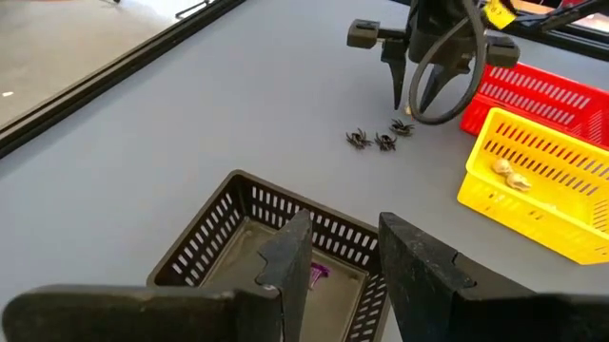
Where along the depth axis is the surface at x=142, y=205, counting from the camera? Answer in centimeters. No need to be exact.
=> 30 centimeters
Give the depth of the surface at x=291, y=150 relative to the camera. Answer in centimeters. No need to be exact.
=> 36 centimeters
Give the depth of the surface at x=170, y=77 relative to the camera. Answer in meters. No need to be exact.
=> 0.42 meters
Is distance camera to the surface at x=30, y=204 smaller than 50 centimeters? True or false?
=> True
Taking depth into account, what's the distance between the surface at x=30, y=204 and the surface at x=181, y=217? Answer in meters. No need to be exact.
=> 0.14 meters
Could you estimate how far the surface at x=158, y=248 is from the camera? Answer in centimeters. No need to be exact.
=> 28 centimeters
